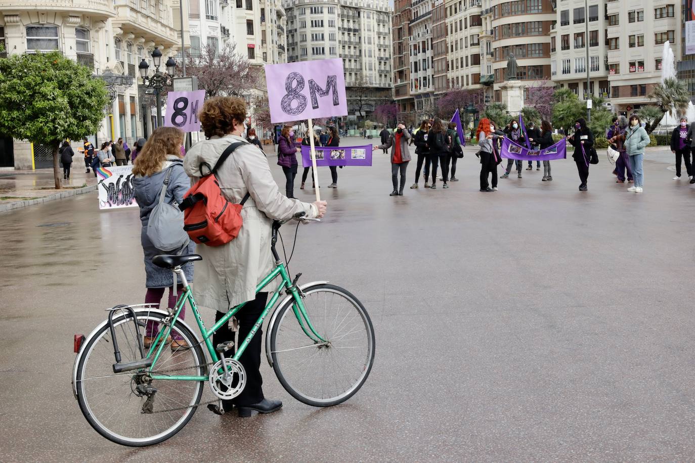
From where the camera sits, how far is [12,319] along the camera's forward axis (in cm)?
834

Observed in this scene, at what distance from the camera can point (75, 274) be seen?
11.0 m

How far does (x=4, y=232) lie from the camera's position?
55.1ft

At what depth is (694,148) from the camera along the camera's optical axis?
75.9ft

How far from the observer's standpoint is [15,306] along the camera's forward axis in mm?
8992

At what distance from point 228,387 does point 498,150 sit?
23658mm

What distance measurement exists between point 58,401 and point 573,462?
3062 mm

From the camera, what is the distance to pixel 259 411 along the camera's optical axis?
5.21 meters

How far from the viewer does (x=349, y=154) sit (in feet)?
86.9

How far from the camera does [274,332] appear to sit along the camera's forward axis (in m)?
5.12

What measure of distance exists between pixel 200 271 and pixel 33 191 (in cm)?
2417

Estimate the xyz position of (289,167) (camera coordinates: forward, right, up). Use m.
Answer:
(22.39, -1.41, 1.54)

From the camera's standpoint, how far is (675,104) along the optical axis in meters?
61.2

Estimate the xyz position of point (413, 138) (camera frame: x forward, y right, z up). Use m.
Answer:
(24.55, 1.73, 2.46)

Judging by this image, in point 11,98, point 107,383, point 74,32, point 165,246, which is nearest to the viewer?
point 107,383

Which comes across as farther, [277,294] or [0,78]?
[0,78]

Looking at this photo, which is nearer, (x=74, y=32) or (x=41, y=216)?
(x=41, y=216)

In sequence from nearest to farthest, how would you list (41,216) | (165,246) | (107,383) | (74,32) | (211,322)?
(107,383) < (165,246) < (211,322) < (41,216) < (74,32)

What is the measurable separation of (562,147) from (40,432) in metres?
24.7

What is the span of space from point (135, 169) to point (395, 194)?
51.8 ft

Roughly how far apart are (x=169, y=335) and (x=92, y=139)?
140 ft

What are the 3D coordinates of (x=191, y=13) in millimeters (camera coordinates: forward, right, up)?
(76750, -12883, 18020)

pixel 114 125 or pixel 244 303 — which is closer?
pixel 244 303
